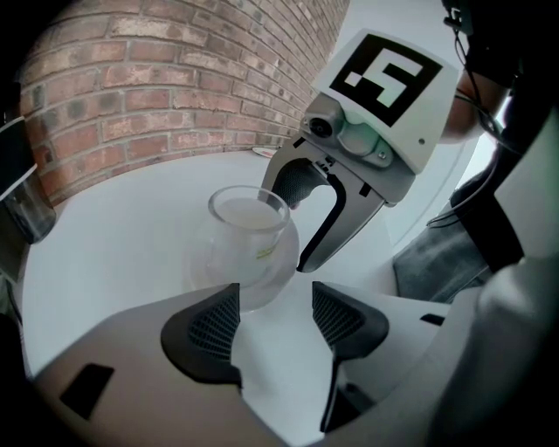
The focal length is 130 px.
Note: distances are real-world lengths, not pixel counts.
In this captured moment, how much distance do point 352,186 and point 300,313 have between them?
0.424 feet

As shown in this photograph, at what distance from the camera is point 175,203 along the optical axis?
180mm

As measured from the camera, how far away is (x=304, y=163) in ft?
0.413

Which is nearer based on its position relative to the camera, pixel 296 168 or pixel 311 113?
pixel 311 113

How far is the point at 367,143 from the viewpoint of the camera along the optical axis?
8.5 cm

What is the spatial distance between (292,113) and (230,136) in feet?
1.459

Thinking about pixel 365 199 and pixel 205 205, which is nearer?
pixel 365 199

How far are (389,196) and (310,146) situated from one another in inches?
3.41

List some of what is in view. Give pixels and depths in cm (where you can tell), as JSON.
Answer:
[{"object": "frosted cup", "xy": [248, 244]}, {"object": "dish", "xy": [198, 266], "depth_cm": 12.0}]

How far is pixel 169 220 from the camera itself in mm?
152

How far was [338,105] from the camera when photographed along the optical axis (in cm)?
7.8

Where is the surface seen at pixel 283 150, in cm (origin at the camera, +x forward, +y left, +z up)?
(12.9, -0.4, 7.5)

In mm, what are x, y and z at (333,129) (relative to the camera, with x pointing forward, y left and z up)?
(91, -44, 76)

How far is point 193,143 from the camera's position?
1.071 feet

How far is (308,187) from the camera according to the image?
0.155 m

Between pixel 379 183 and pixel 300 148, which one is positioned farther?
pixel 300 148

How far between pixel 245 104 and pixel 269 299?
0.587m

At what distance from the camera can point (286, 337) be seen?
0.304 feet
